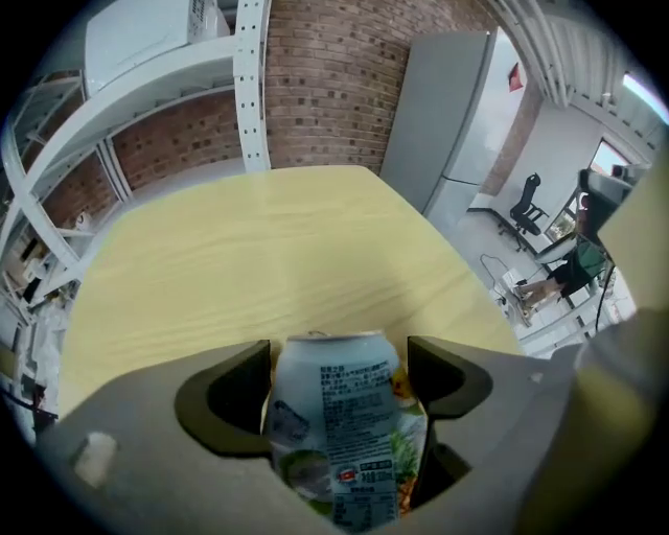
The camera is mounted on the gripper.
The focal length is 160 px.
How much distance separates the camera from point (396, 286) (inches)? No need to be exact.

About 6 in.

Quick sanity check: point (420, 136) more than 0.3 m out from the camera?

yes

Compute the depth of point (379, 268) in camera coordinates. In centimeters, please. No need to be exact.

Its depth is about 16 cm.

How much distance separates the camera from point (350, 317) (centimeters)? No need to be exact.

The camera is 12 cm from point (350, 317).

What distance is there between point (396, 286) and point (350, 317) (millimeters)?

I get 55 mm.

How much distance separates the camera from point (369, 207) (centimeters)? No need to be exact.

I'd estimate 22 cm.

